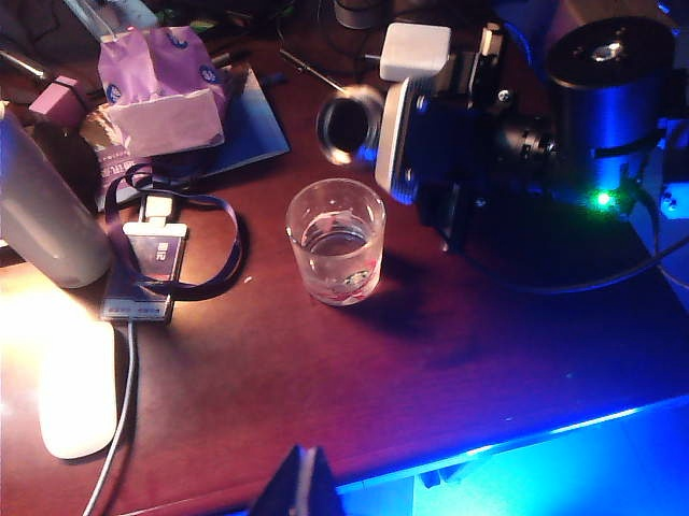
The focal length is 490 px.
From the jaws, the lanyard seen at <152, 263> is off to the left as seen in the photo.
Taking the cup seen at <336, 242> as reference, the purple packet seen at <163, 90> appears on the left side in the photo.
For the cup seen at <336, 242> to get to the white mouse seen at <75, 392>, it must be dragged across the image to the left.
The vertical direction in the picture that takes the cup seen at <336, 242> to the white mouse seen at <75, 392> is down.
